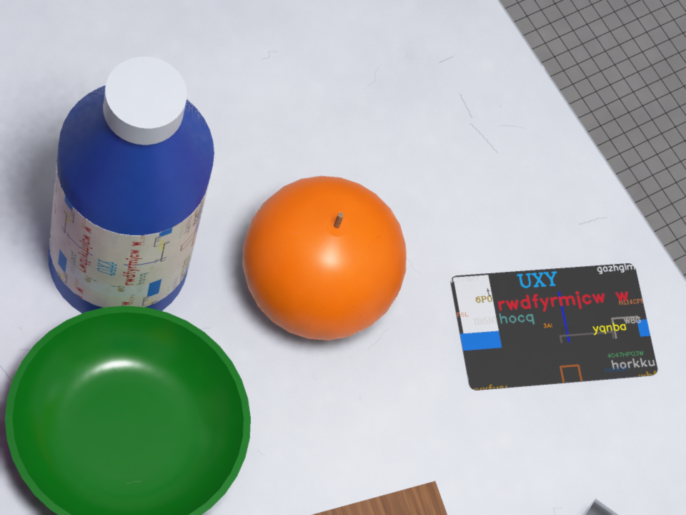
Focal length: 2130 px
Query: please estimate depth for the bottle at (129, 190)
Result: 0.803 metres
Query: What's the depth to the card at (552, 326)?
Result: 0.936 metres
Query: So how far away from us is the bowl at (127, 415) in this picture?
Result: 0.883 metres
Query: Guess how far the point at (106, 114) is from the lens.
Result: 0.785 metres
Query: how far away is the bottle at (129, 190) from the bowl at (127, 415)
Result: 0.121 metres
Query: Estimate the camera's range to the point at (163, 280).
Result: 0.876 metres
